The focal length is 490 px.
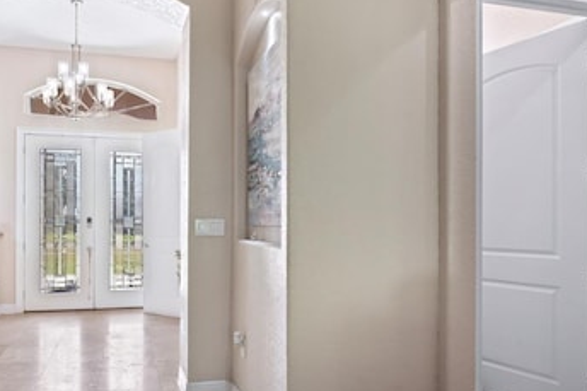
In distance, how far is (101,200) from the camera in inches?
250

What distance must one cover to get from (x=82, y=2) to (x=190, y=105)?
246 cm

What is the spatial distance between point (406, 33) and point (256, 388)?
2.01 meters

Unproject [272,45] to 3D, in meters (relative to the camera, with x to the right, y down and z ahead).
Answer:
(-0.13, -0.82, 2.70)

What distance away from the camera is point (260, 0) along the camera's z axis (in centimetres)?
273

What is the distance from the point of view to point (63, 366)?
3.79 metres

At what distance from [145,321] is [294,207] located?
4.05 metres

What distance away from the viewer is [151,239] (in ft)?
20.3

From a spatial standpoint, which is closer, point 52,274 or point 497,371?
point 497,371

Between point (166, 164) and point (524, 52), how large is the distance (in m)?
4.21

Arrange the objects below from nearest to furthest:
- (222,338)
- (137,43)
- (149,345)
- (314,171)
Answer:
(314,171) → (222,338) → (149,345) → (137,43)

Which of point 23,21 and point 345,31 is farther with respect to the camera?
point 23,21

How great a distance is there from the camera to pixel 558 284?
125 inches

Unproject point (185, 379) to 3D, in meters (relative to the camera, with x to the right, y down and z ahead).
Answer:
(-0.75, 1.26, 3.23)

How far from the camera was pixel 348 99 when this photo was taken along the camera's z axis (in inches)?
93.1

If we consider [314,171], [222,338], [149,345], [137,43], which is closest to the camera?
[314,171]

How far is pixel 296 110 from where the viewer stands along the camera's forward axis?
2.28m

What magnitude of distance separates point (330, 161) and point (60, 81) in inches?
159

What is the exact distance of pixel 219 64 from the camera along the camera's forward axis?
3.36m

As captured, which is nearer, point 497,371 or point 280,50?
point 280,50

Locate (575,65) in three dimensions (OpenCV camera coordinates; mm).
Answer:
(1679, -775, 3201)

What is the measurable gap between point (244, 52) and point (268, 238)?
127cm

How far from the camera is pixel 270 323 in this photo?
247 cm
